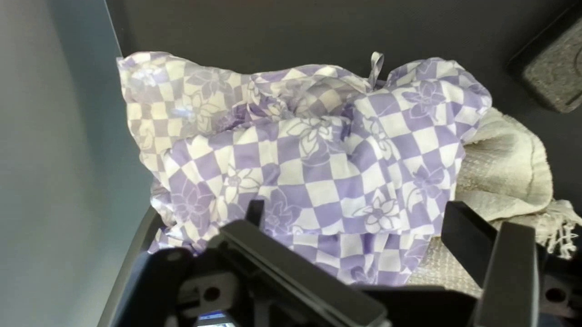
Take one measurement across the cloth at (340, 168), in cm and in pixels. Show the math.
Real size ≈ 22.9 cm
Edges: (148, 168), (459, 169)
Apparent size = √((459 - 148)² + (169 - 168)²) = 311 px
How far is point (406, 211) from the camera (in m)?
0.190
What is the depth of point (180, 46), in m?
0.262
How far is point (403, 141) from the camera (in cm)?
19.3
